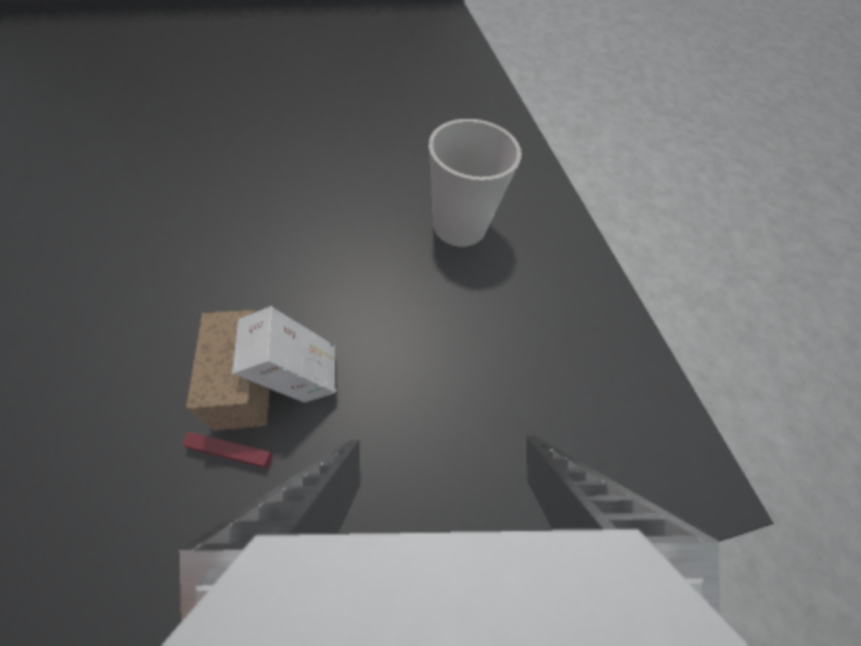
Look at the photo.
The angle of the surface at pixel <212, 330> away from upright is 90°.
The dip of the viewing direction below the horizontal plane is 59°.
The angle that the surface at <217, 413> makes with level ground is 89°.
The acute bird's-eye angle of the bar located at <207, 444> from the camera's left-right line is 13°.
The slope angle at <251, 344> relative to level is 29°.
